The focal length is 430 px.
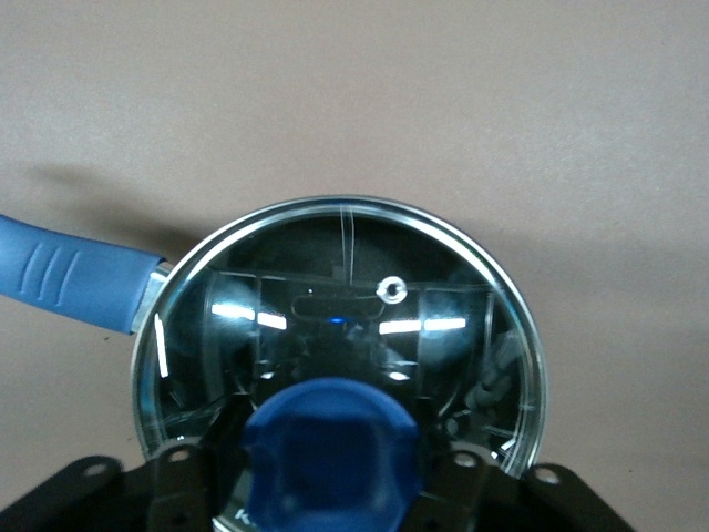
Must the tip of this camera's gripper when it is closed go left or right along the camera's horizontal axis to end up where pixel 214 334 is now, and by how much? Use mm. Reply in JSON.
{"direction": "left", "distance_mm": 49}

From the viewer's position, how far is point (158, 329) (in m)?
0.171

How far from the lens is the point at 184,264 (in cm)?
16.7

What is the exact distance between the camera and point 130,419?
0.270 metres

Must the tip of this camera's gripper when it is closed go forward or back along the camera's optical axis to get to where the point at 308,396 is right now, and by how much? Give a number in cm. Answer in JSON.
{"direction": "back", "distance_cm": 2.6}

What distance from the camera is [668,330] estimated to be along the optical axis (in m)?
0.263

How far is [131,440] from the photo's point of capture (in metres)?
0.272

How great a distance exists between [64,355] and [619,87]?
1.200ft

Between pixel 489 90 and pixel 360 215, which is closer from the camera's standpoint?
pixel 360 215

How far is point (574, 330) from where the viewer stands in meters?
0.262

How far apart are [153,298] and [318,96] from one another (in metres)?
0.141

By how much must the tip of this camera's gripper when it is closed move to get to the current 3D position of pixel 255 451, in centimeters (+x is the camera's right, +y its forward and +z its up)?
(-2.2, -2.9, 0.5)

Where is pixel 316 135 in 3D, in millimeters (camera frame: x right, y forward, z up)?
(-24, 244, 77)

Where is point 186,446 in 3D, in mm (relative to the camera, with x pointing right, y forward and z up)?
(-48, 119, -49)

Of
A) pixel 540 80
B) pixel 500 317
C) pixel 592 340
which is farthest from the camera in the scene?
pixel 592 340

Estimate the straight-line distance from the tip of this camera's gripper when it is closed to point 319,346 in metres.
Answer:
0.034

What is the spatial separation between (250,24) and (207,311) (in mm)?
164

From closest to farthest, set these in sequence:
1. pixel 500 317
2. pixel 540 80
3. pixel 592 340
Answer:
1. pixel 500 317
2. pixel 540 80
3. pixel 592 340

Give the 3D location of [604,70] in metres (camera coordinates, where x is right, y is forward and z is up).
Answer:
(0.139, 0.239, 0.113)

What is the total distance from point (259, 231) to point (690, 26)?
26.1cm

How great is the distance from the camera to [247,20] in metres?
0.235

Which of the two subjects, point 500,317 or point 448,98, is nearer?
point 500,317

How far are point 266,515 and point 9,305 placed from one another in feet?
0.755

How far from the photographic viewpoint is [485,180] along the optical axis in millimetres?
248

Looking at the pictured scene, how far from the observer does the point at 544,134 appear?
24.5 cm

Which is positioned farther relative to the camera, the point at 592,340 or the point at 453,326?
the point at 592,340

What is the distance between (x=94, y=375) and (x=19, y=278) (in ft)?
0.406
